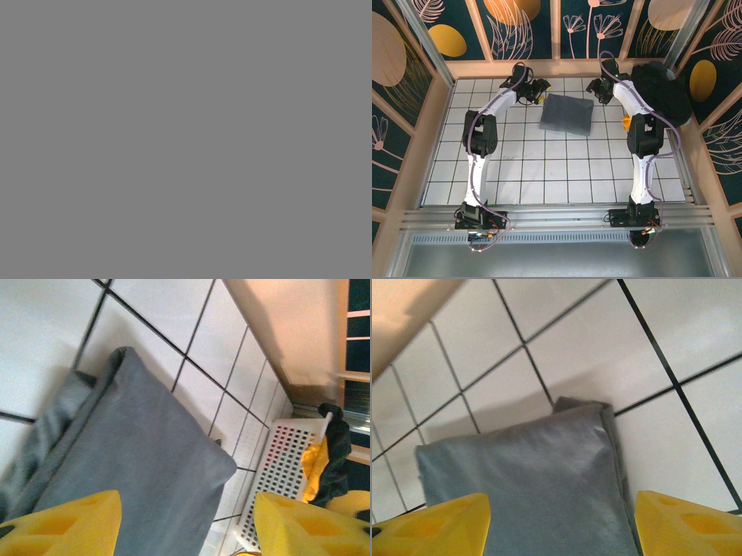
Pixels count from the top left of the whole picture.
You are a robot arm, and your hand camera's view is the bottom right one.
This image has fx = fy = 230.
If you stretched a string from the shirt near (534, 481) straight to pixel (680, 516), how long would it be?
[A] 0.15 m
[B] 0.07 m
A
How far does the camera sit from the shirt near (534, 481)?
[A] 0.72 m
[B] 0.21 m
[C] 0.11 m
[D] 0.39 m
B
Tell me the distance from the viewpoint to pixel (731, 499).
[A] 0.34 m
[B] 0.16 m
B
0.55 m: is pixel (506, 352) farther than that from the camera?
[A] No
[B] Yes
A
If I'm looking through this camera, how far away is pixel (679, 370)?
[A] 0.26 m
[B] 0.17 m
B
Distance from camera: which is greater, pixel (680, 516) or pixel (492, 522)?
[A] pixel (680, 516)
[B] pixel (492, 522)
B
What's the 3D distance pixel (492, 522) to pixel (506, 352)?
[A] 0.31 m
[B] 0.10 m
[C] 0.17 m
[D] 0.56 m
C
